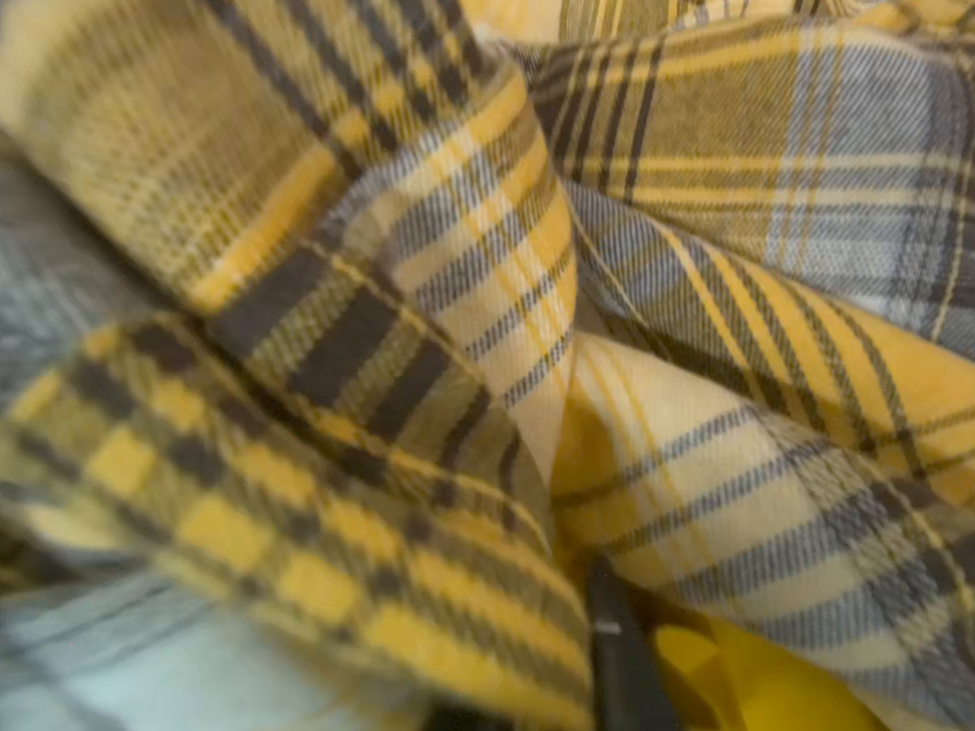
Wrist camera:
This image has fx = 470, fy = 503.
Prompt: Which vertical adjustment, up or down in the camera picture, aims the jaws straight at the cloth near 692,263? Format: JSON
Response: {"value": "up"}

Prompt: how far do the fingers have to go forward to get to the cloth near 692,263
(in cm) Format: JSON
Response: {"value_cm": 3.9}

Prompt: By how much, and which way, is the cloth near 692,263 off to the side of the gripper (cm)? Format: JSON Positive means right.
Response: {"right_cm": 3.3}

